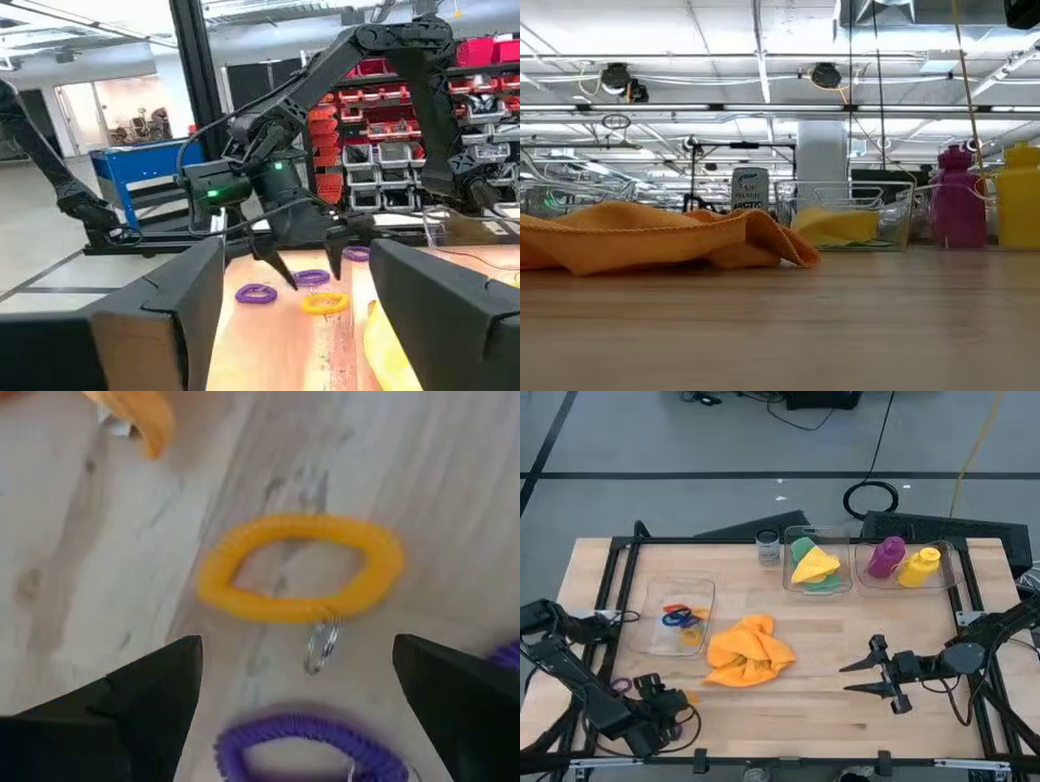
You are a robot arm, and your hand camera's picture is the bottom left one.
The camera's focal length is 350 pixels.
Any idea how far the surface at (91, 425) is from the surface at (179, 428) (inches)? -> 1.2 in
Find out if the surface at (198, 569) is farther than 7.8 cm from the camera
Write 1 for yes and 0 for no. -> 1
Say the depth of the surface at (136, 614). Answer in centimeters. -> 11.7 cm
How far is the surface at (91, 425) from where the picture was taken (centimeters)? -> 11.6 cm
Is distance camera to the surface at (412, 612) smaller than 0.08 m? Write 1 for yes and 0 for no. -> 0
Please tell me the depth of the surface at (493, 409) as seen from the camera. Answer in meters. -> 0.109 m
